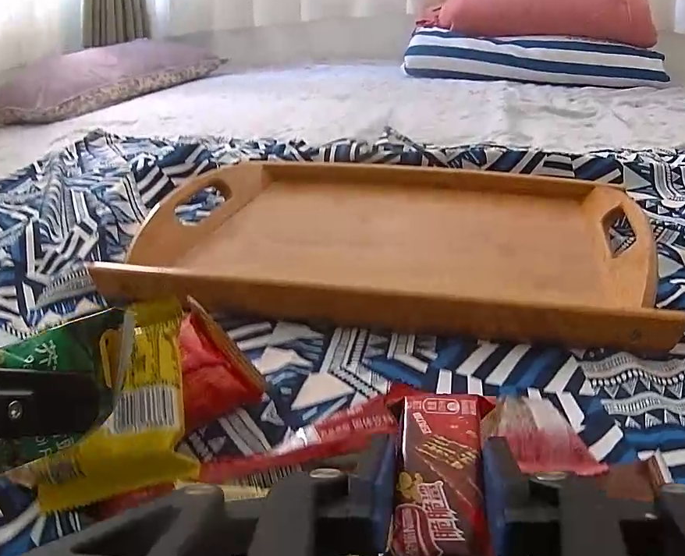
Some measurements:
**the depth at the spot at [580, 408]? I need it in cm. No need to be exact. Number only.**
26

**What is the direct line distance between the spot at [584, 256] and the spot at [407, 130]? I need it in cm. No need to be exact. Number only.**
47

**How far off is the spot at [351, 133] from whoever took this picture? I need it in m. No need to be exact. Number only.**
0.81

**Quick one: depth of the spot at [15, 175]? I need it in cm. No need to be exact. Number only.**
74

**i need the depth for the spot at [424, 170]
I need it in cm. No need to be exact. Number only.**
55

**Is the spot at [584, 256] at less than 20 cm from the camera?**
no

